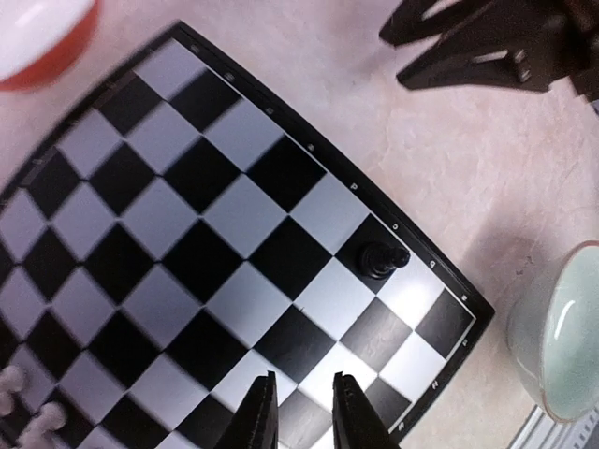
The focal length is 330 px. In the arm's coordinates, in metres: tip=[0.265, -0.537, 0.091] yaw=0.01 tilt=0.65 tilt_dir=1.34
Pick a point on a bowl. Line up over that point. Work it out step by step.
Bowl: pixel (564, 369)
Where the gripper would land: (280, 349)
Gap right in the picture ≈ 0.207 m
Gap up in the picture ≈ -0.046 m
Picture right, in the arm's axes = (cos(yaw), sin(yaw)) = (cos(0.01), sin(0.01)) = (1.000, 0.010)
Picture up, in the arm's axes = (-sin(yaw), cos(yaw)) = (-0.010, 1.000)
Move = gap right × picture right + gap up × picture up = 0.207 × (1.000, 0.010) + (-0.046) × (-0.010, 1.000) = (0.207, -0.044) m
New position = tip + move = (0.265, -0.537) + (0.207, -0.044) = (0.472, -0.581) m
Length of the move = √(0.207² + (-0.044)²) = 0.212 m
Lined up before the move (within 0.02 m)? 0.212 ≥ 0.02, so no
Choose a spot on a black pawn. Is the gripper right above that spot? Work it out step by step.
Black pawn: pixel (379, 259)
Where the gripper would land: (280, 349)
Gap right in the picture ≈ 0.052 m
Gap up in the picture ≈ 0.044 m
Picture right, in the arm's axes = (cos(yaw), sin(yaw)) = (cos(0.01), sin(0.01)) = (1.000, 0.010)
Picture up, in the arm's axes = (-sin(yaw), cos(yaw)) = (-0.010, 1.000)
Move = gap right × picture right + gap up × picture up = 0.052 × (1.000, 0.010) + 0.044 × (-0.010, 1.000) = (0.052, 0.045) m
New position = tip + move = (0.265, -0.537) + (0.052, 0.045) = (0.317, -0.492) m
Length of the move = √(0.052² + 0.045²) = 0.069 m
Lined up (within 0.02 m)? 0.069 ≥ 0.02, so no
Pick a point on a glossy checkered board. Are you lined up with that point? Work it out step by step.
Glossy checkered board: pixel (185, 228)
Where the gripper would land: (280, 349)
Gap right in the picture ≈ -0.047 m
Gap up in the picture ≈ 0.061 m
Picture right, in the arm's axes = (cos(yaw), sin(yaw)) = (cos(0.01), sin(0.01)) = (1.000, 0.010)
Picture up, in the arm's axes = (-sin(yaw), cos(yaw)) = (-0.010, 1.000)
Move = gap right × picture right + gap up × picture up = -0.047 × (1.000, 0.010) + 0.061 × (-0.010, 1.000) = (-0.048, 0.061) m
New position = tip + move = (0.265, -0.537) + (-0.048, 0.061) = (0.217, -0.476) m
Length of the move = √((-0.048)² + 0.061²) = 0.078 m
Lined up (within 0.02 m)? 0.078 ≥ 0.02, so no
